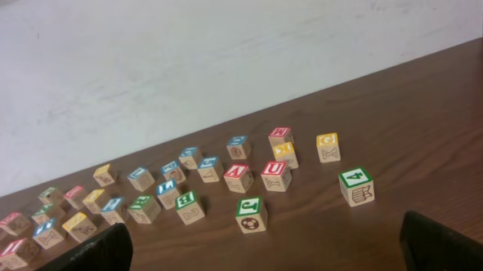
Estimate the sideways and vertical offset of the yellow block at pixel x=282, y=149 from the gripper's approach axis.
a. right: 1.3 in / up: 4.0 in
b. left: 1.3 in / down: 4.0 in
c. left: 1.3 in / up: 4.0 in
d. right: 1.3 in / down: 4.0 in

d

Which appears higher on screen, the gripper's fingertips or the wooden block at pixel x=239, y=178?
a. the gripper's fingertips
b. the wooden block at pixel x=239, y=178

b

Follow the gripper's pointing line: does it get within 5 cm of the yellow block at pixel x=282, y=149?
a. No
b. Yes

a

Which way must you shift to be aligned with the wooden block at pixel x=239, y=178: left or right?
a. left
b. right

a

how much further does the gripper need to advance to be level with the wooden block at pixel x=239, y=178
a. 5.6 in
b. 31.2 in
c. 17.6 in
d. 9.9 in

d

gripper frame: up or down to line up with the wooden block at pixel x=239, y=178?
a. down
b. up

a

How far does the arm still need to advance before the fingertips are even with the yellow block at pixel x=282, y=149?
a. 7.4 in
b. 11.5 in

b

